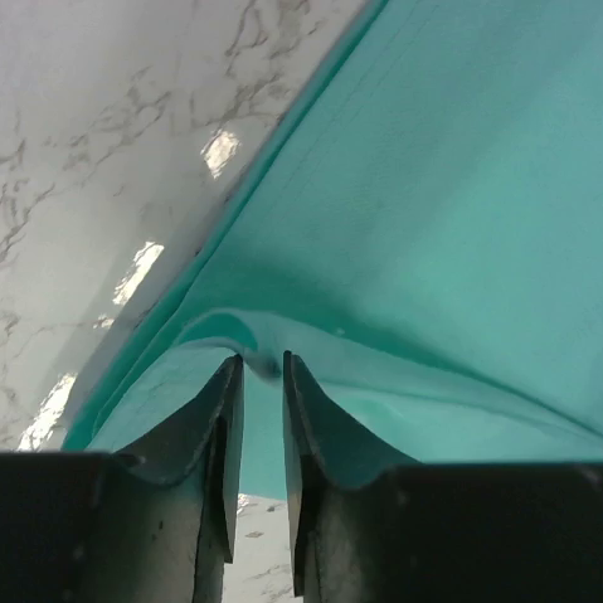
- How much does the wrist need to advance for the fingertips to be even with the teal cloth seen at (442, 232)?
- 6.2 centimetres
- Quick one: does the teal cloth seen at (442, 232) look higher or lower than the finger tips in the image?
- higher
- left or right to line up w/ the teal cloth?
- right
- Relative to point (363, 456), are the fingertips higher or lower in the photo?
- higher
